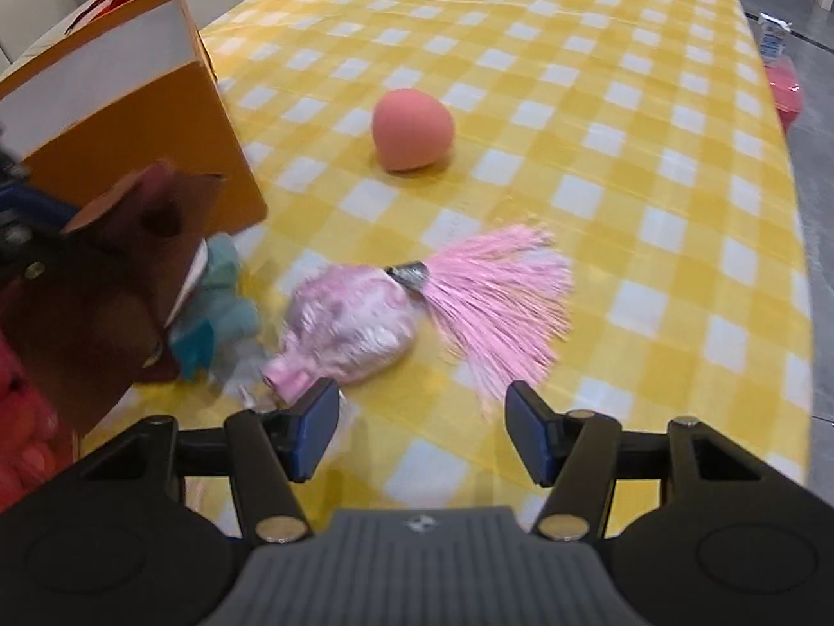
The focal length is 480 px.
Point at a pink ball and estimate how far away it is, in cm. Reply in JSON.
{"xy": [412, 131], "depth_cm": 28.0}
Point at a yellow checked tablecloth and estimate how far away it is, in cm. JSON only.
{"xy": [624, 101], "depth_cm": 33.6}
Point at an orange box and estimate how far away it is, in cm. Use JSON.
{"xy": [130, 101], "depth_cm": 19.1}
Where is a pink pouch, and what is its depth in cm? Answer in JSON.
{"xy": [354, 322], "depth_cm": 21.0}
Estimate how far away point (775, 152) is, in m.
0.298
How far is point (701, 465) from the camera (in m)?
0.076
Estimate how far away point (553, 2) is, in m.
0.447
